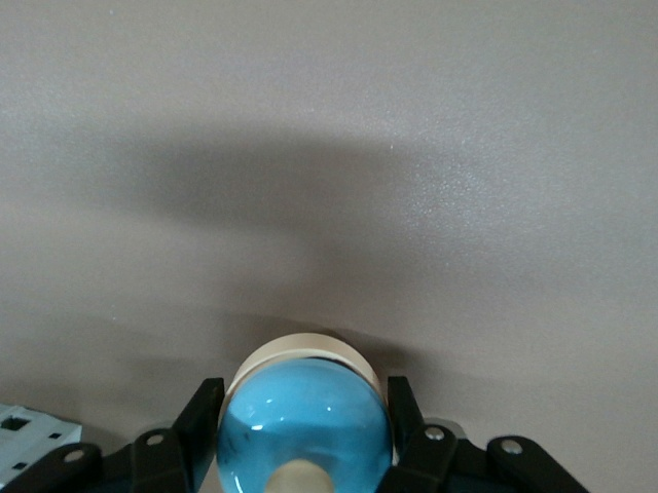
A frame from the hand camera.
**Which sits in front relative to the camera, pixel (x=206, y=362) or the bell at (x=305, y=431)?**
bell at (x=305, y=431)

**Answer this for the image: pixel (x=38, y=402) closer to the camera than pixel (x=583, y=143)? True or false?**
False.

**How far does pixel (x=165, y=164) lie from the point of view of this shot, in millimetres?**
152

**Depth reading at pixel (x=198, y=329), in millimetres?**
162

